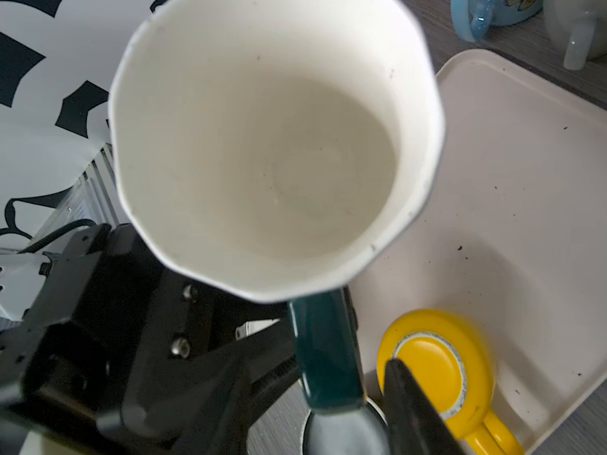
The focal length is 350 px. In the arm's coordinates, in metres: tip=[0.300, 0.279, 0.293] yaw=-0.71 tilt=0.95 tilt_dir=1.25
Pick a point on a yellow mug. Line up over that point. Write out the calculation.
Yellow mug: pixel (434, 340)
Spot straight below the gripper: (444, 348)
Offset right in the picture: about -0.006 m
Offset up in the picture: about 0.005 m
Picture right, in the arm's axes = (cos(yaw), sin(yaw)) = (cos(-0.71), sin(-0.71)) = (0.758, -0.652)
Picture up, in the arm's axes = (-sin(yaw), cos(yaw)) = (0.652, 0.758)
Move = offset right * picture right + offset up * picture up = -0.006 * (0.758, -0.652) + 0.005 * (0.652, 0.758) = (-0.001, 0.008) m
Target = tip + move = (0.300, 0.279) + (-0.001, 0.008) = (0.299, 0.287) m
Length of the move = sqrt((-0.001)^2 + 0.008^2) = 0.008 m
Lined up to begin with (within 0.02 m)? 0.008 < 0.02, so yes
